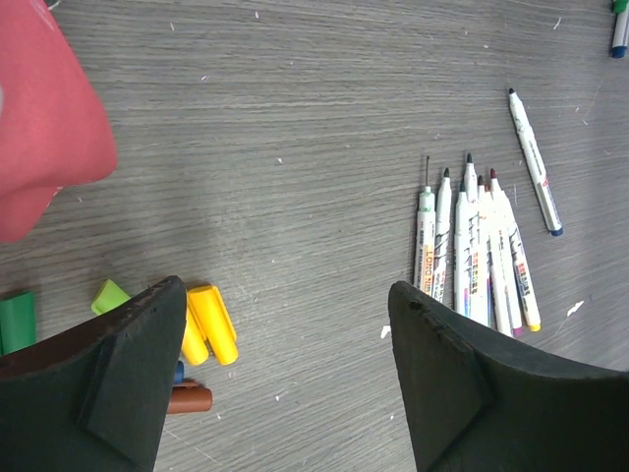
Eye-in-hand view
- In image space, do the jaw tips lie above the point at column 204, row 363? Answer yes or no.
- yes
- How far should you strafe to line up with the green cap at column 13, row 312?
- left: 0.104 meters
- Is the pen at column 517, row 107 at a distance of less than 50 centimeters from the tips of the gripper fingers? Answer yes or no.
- yes
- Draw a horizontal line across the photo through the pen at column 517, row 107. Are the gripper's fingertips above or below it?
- below
